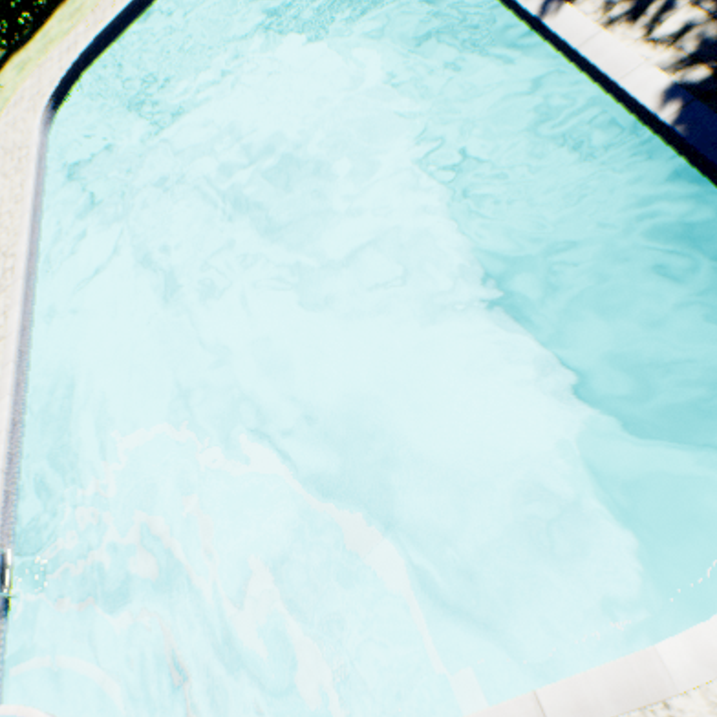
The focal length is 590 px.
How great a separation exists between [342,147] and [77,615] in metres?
10.5

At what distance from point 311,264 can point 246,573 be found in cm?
634

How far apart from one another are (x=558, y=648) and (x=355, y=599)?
233 centimetres

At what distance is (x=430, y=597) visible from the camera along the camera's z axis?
658cm

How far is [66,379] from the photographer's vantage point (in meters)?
11.7

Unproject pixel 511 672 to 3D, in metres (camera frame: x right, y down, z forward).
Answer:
(1.56, 3.23, 5.69)

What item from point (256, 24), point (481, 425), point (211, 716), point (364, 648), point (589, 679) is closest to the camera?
point (589, 679)

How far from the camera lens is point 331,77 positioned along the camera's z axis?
15.5 metres

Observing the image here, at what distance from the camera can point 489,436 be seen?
7438 mm

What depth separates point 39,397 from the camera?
10719mm

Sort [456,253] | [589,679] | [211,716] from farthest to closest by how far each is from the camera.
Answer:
[456,253], [211,716], [589,679]

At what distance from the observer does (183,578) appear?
7.60 m

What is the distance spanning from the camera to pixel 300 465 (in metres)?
8.80

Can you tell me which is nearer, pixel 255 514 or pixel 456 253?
pixel 255 514

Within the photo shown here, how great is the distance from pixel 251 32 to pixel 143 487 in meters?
15.2

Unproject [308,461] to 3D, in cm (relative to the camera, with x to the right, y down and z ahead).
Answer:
(-78, 161, 876)

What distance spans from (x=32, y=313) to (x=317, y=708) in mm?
9991

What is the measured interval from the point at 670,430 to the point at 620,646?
2331mm

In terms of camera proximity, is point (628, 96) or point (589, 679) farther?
point (628, 96)

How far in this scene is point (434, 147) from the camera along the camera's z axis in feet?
37.9

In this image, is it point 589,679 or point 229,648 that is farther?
point 229,648

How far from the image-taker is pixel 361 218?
11.5m

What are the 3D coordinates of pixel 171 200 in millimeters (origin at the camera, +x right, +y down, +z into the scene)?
(-5298, -4297, 16933)
